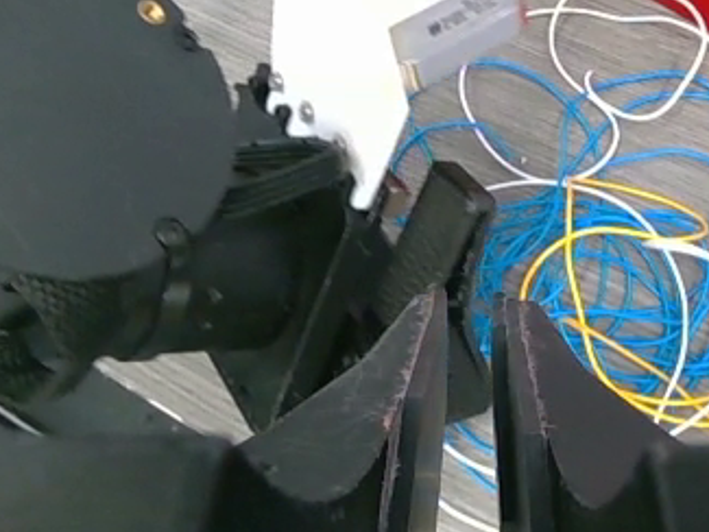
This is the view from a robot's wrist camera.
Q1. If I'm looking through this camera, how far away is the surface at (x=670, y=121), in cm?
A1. approx. 36.0 centimeters

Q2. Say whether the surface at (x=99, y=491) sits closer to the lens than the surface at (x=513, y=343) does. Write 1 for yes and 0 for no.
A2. 1

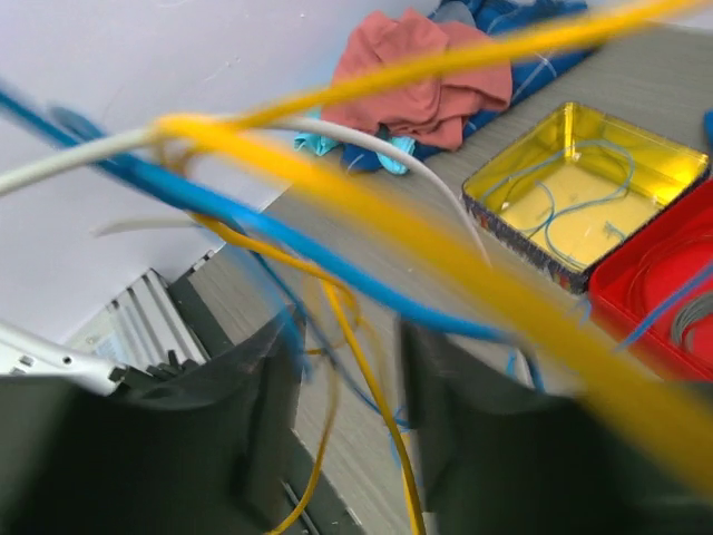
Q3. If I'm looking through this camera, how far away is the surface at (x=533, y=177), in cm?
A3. approx. 51.4 centimeters

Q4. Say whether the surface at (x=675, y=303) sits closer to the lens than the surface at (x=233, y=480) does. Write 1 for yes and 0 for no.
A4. 0

